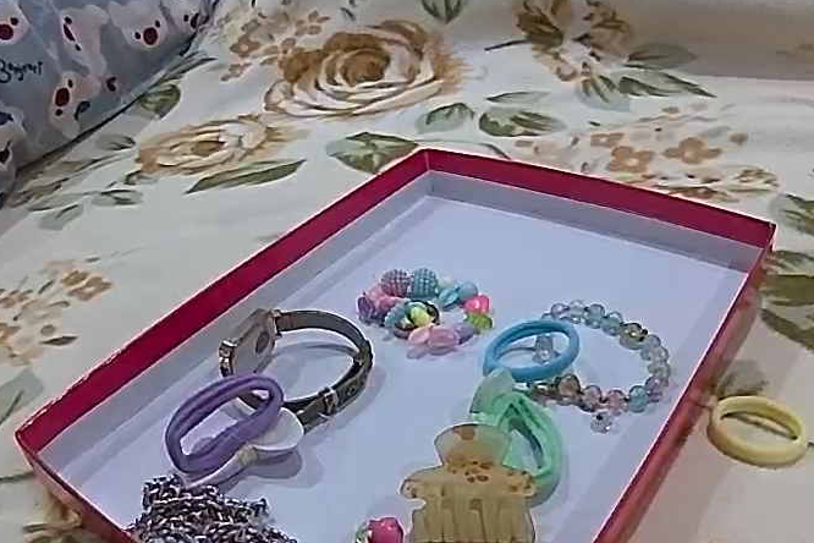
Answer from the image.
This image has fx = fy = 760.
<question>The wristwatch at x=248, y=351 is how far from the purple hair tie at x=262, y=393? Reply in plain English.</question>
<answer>About 33 millimeters.</answer>
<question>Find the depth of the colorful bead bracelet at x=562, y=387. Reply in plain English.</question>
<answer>I'd estimate 289 millimeters.</answer>
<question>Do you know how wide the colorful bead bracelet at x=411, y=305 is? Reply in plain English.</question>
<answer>Best guess: 62 millimeters.</answer>
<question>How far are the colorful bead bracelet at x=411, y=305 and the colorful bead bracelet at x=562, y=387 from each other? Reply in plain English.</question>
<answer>It's about 85 millimeters.</answer>
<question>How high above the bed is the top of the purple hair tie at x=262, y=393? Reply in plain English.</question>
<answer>Its top is 24 millimeters up.</answer>
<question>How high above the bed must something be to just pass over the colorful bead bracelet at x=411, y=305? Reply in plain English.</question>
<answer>It reaches 16 millimeters.</answer>
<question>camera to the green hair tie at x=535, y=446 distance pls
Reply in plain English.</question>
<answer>That's 270 millimeters.</answer>
